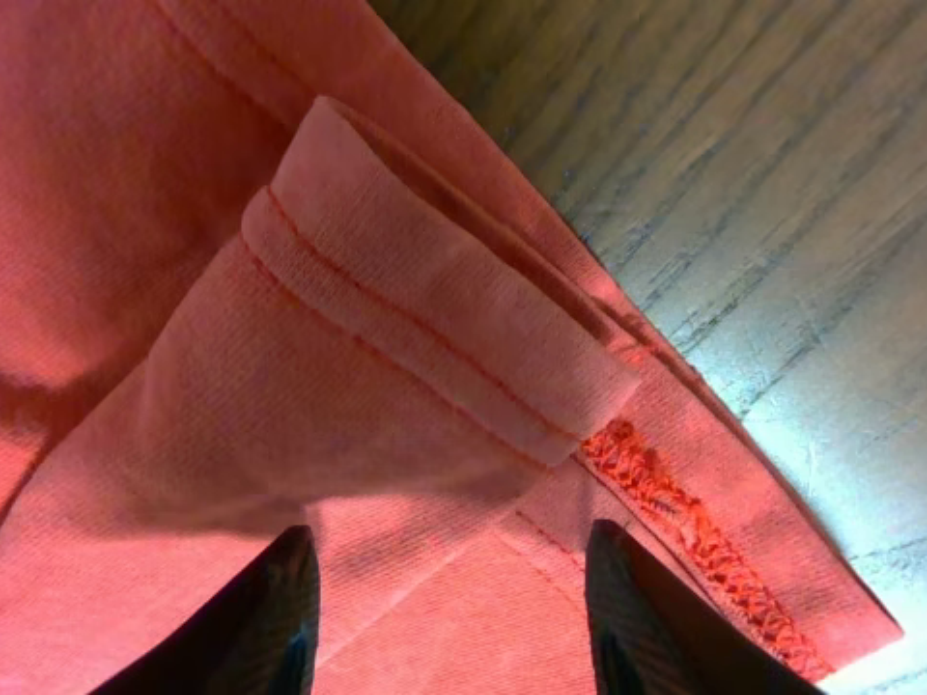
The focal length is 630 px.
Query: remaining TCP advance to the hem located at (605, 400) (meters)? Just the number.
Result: 0.006
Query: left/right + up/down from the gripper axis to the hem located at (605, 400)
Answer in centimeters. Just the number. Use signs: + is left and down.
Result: (-2.2, -2.7)
